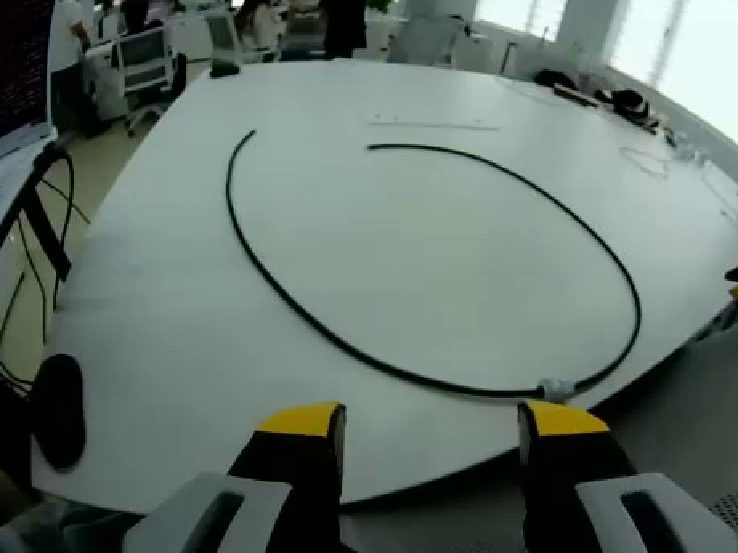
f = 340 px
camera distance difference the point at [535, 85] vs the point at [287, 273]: 83.8 cm
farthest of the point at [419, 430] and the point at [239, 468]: the point at [419, 430]
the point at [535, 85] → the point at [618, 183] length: 89.4 cm
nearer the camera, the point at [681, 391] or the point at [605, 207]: the point at [681, 391]
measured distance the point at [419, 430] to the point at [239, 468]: 17.8 cm
